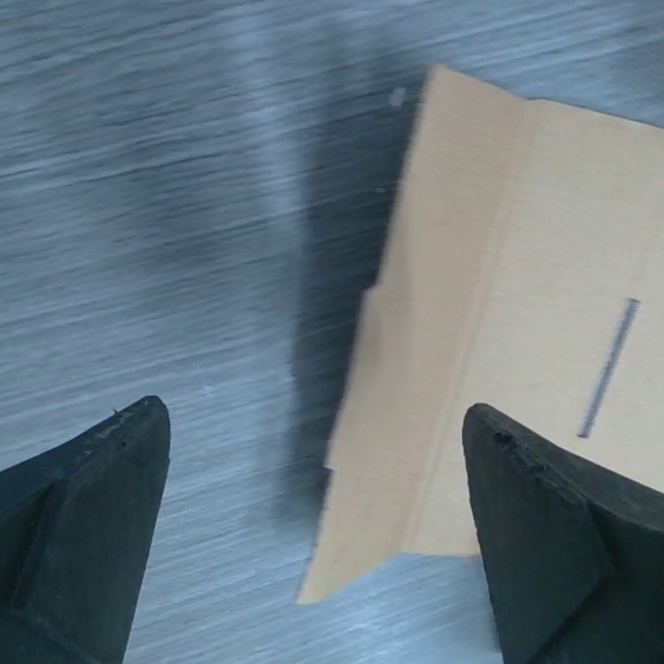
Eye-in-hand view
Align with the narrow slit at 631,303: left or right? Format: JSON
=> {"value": "right"}
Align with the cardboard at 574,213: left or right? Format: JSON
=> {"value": "right"}
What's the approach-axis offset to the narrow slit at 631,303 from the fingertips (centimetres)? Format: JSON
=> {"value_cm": 7.3}
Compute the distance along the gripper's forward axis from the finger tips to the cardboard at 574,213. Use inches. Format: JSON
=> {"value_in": 3.3}
